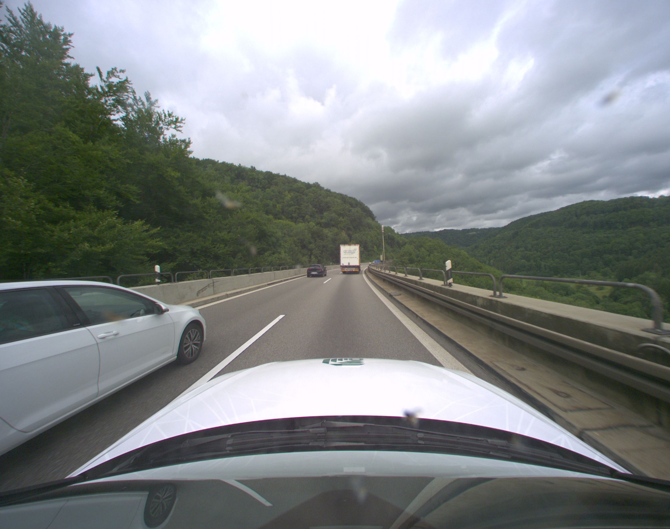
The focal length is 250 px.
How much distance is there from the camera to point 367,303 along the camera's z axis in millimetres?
9517

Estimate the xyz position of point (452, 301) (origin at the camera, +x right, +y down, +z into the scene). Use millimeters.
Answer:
(2516, 841, 5604)

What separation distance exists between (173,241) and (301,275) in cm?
1417

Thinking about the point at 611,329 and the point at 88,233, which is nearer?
the point at 611,329

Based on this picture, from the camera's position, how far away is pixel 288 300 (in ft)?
33.8

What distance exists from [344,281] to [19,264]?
1657 centimetres

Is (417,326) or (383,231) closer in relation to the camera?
(417,326)

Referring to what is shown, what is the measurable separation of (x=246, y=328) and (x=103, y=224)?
24.4 ft

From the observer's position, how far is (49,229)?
8.12m

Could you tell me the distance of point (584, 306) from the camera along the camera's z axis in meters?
3.17

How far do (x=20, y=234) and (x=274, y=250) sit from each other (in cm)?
2402

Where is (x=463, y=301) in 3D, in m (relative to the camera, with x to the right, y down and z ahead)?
(2.47, 0.75, 4.99)

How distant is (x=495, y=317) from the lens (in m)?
3.95

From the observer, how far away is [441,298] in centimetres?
646

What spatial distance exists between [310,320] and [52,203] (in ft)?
31.8

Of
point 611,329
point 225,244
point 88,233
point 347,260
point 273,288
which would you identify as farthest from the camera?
point 347,260

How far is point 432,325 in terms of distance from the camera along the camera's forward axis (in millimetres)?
5920

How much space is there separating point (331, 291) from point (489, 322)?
967 cm

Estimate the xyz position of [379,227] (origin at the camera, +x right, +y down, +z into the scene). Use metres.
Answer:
(3.30, -2.85, 20.60)

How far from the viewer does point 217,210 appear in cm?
2316

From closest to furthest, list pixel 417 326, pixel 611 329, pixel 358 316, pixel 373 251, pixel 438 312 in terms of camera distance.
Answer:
pixel 611 329 < pixel 417 326 < pixel 438 312 < pixel 358 316 < pixel 373 251

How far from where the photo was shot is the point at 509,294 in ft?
14.6
